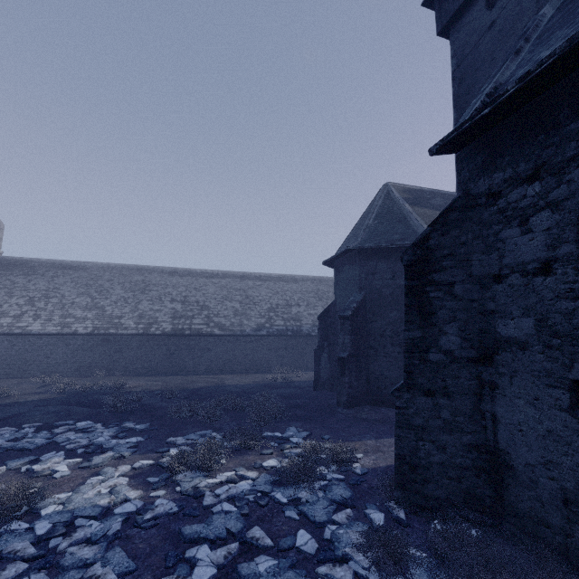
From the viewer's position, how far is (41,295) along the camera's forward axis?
2191cm

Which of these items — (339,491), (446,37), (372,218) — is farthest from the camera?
(372,218)

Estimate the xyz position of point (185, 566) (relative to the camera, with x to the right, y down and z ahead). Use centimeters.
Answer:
(-148, 396, 414)

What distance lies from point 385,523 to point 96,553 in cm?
470

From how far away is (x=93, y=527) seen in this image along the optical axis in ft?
15.9

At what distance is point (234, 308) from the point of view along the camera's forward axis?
25156mm

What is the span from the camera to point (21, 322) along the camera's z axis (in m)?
19.6

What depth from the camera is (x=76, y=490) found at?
5.91m

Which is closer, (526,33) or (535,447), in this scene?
(535,447)

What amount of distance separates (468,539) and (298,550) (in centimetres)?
251

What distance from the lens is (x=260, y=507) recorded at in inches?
220

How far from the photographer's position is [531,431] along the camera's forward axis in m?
4.50

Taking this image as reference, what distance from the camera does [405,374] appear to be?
577 centimetres

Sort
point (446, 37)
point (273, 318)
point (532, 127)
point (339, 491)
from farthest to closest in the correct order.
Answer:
point (273, 318)
point (446, 37)
point (339, 491)
point (532, 127)

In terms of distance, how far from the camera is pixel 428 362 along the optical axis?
18.5ft

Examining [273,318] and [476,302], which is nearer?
[476,302]

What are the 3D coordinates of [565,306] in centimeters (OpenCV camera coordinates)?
(396, 24, 414)

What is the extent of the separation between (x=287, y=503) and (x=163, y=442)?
4.75 m

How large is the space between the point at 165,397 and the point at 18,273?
19620mm

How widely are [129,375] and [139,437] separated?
12908 mm

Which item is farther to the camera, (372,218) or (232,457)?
(372,218)

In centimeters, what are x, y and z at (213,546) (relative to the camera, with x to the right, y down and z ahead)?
(-119, 402, 452)

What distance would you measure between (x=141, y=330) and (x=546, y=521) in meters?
22.1
